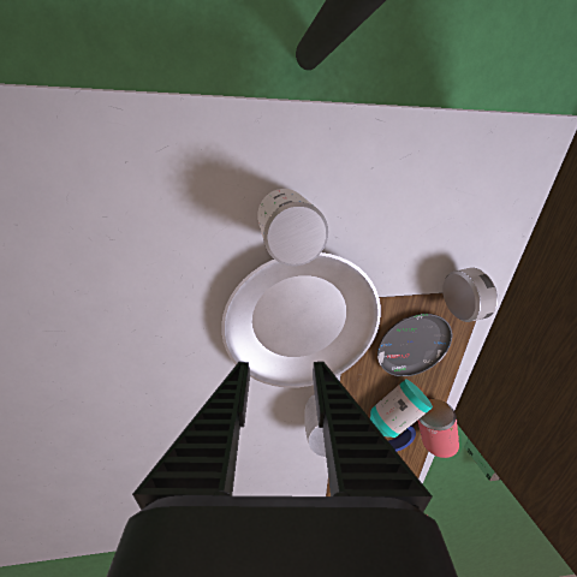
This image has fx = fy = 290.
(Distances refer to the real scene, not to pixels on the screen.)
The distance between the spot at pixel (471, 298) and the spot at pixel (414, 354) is 6.9 inches.
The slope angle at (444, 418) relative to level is 89 deg.
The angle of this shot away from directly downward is 28 deg.
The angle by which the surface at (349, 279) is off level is 26 deg.
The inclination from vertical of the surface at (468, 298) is 0 deg.
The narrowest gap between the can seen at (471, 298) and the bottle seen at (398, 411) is 6.6 inches.
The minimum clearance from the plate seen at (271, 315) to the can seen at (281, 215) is 0.5 inches.
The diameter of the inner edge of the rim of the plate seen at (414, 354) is 5.6 inches.
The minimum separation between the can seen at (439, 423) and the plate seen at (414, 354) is 4.0 inches.
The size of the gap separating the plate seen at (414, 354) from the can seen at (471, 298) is 0.9 inches.
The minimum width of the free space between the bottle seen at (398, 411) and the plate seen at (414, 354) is 0.4 inches.
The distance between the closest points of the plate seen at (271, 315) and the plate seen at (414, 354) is 1.3 inches.
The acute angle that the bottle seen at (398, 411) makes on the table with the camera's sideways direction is 50 deg.
